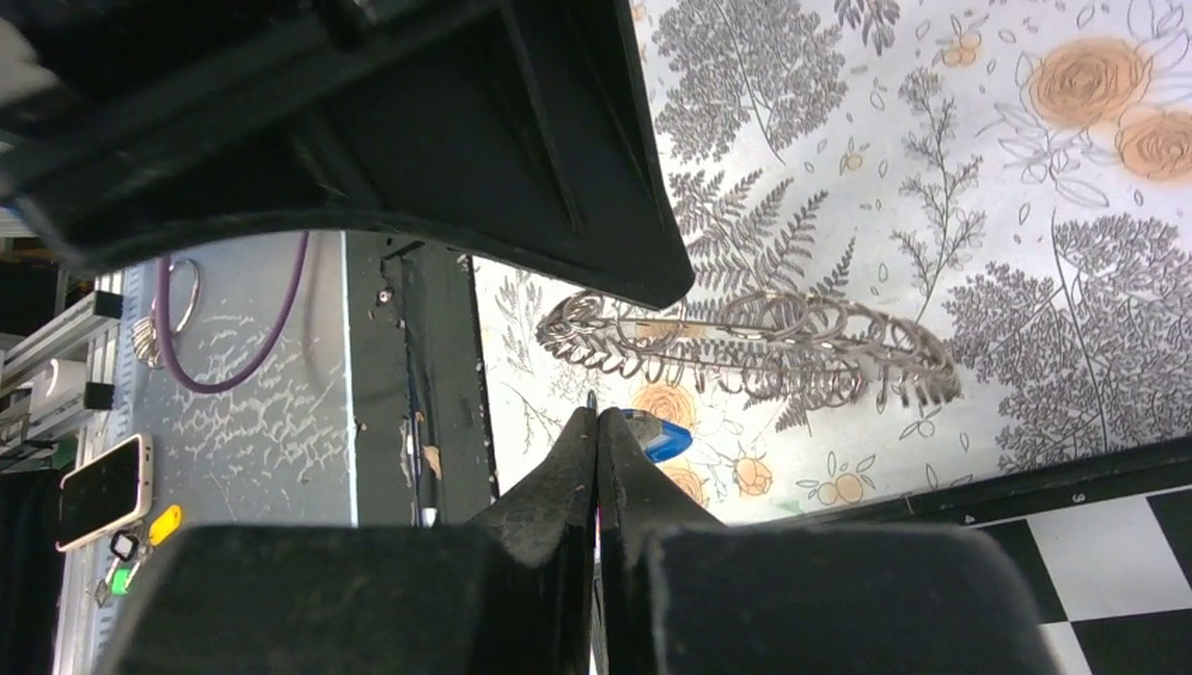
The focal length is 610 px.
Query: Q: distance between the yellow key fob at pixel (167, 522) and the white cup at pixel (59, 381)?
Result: Somewhere around 29.7 cm.
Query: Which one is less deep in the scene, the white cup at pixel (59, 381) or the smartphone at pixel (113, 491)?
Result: The smartphone sits closer.
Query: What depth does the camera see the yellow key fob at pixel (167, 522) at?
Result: I'd say 54.6 cm.
